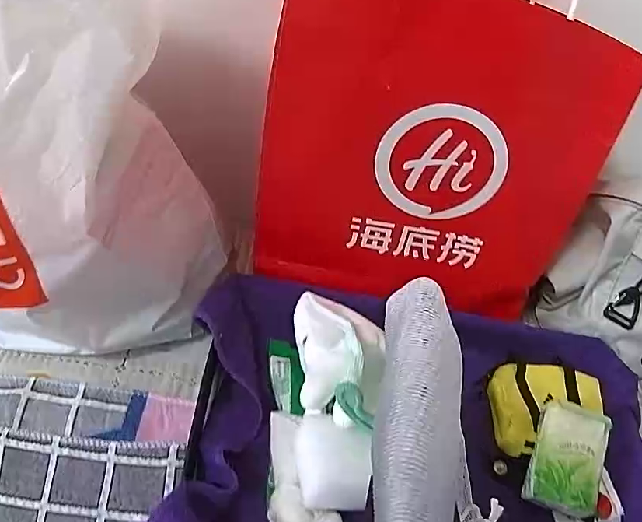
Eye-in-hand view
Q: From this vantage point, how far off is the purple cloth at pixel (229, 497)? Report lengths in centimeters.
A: 24.2 centimeters
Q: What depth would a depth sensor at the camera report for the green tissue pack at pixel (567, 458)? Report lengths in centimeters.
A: 26.8 centimeters
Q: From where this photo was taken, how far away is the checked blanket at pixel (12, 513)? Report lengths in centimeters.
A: 22.7 centimeters
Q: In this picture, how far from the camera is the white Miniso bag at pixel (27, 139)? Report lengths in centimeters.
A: 19.3 centimeters
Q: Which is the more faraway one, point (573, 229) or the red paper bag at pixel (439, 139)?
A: point (573, 229)
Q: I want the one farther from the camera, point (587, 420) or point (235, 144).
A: point (235, 144)
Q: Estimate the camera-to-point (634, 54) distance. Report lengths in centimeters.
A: 23.5 centimeters
